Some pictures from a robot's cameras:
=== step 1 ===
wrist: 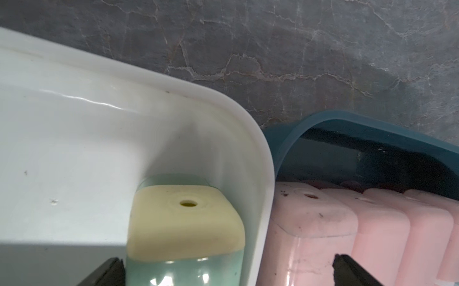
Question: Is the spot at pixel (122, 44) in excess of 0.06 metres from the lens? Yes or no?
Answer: Yes

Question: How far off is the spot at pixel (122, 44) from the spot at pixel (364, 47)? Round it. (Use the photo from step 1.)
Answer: Around 0.23 metres

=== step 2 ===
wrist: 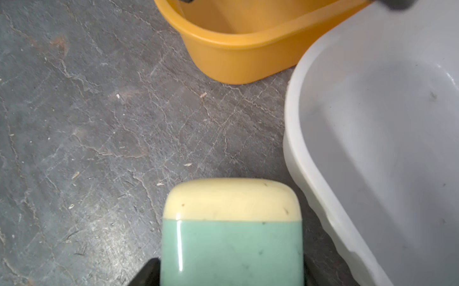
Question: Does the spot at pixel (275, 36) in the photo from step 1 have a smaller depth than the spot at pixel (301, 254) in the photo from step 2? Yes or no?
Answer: No

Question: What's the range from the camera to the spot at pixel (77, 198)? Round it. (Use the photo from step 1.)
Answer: Around 0.14 metres

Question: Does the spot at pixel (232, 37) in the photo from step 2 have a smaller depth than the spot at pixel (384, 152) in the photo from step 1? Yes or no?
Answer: Yes

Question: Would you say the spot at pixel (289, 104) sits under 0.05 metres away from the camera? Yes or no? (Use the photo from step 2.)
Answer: No

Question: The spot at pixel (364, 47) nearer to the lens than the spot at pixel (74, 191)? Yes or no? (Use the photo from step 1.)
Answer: No

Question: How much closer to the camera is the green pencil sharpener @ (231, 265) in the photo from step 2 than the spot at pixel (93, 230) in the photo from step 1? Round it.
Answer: 0.08 metres

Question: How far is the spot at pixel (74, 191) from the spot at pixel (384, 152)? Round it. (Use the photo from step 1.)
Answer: Around 0.30 metres

